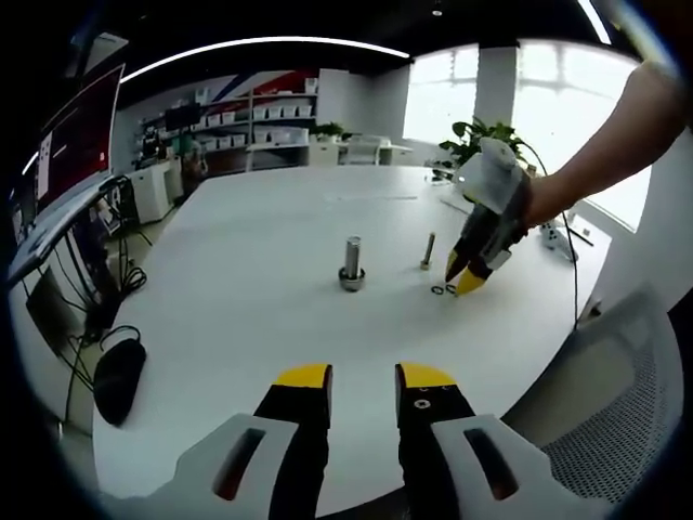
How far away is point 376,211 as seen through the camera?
0.556m

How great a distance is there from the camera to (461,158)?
86.9 cm

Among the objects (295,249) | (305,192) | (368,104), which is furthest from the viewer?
(368,104)

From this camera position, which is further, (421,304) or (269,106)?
(269,106)

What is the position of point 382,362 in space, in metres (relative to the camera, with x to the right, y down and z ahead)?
(0.022, 0.098, 0.211)

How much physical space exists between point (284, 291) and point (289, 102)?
5243 millimetres

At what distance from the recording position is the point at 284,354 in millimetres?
208

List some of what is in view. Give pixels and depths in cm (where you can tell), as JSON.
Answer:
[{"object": "dark mouse", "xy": [117, 379]}, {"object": "white table", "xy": [238, 293], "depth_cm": 27.5}, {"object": "thin bolt", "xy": [428, 251], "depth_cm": 34.5}, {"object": "thick threaded stud", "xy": [351, 263], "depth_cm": 28.6}, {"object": "mesh chair", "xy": [639, 401]}]

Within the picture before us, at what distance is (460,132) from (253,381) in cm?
112.1

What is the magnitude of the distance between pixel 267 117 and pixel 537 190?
5.221 meters

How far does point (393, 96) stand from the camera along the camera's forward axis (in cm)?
371.9

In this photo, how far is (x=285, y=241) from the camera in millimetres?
399

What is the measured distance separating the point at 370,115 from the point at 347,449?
223.07 inches

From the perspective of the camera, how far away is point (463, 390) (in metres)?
0.182

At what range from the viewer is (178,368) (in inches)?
6.43

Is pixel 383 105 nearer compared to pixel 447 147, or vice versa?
pixel 447 147

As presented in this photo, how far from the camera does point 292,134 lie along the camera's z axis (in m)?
2.770

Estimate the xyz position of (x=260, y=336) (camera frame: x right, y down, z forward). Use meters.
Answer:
(-0.108, 0.079, 0.222)
